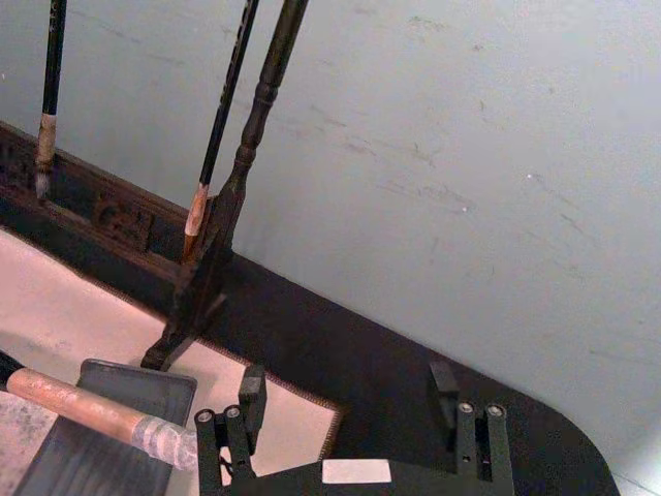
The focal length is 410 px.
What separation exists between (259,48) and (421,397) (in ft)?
1.213

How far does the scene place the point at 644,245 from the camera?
0.366 m

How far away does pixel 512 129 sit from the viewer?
36.4 cm

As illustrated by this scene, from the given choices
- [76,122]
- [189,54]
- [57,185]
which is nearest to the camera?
[57,185]

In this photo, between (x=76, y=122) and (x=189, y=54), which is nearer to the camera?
(x=189, y=54)

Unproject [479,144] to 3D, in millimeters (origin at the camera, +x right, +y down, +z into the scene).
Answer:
(140, -97, 375)

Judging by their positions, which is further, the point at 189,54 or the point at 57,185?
the point at 189,54

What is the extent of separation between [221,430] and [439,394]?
0.077 metres

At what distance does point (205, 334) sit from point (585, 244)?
357 millimetres

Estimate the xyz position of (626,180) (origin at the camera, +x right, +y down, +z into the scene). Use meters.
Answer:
(0.261, -0.060, 0.353)

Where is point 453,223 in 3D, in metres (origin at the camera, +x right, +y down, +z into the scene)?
(0.126, -0.025, 0.407)

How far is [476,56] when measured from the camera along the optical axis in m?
0.351

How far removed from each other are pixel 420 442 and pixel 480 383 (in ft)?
0.418

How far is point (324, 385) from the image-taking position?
1.130 feet

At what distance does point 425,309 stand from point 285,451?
9.04 inches

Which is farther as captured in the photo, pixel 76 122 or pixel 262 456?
pixel 76 122

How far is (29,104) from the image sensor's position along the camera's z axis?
1.615 feet

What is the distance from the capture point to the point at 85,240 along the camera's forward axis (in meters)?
0.388

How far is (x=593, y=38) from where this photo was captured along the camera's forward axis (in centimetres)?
32.5

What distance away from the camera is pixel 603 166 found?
354mm

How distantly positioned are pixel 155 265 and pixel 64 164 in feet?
0.323

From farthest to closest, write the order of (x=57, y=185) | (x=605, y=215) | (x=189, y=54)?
(x=189, y=54)
(x=605, y=215)
(x=57, y=185)

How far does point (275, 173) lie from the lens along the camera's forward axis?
44.0 cm
